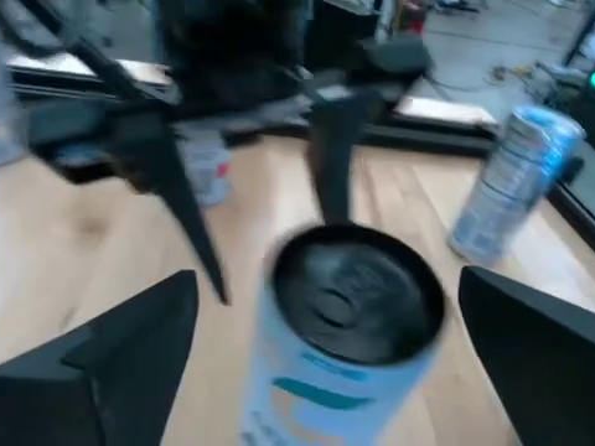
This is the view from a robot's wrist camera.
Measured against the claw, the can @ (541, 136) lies right.
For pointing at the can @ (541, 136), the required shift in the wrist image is up.
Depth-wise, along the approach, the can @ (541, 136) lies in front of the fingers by 211 millimetres.
